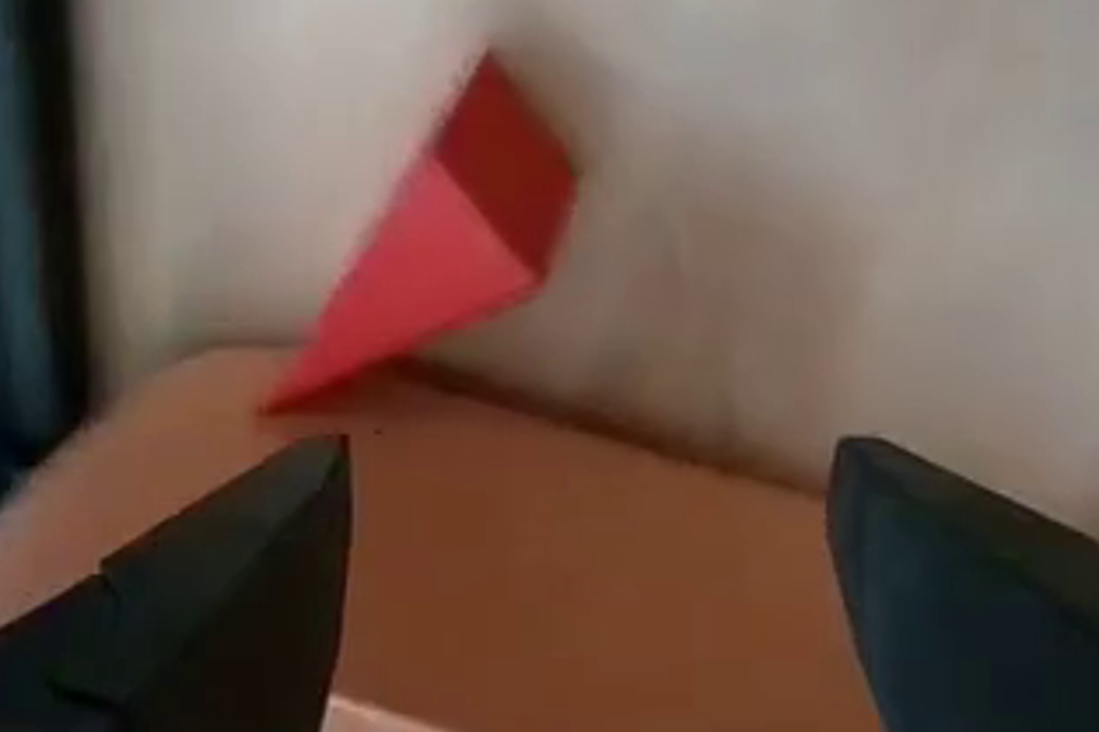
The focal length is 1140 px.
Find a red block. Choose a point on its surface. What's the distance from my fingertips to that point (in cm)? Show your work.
Where the fingertips would meet: pixel (601, 488), depth ≈ 11.0 cm
Red block: pixel (453, 264), depth ≈ 15.5 cm
Ahead = object depth − fingertip depth = 15.5 − 11.0 = 4.5 cm
Right of the fingertips ≈ -1.6 cm
Down from the fingertips ≈ -2.3 cm
Distance = √(ahead² + right² + down²) = √(4.5² + (-1.6)² + (-2.3)²) = 5.3 cm
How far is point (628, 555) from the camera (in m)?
0.175
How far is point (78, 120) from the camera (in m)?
0.195
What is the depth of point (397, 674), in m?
0.149
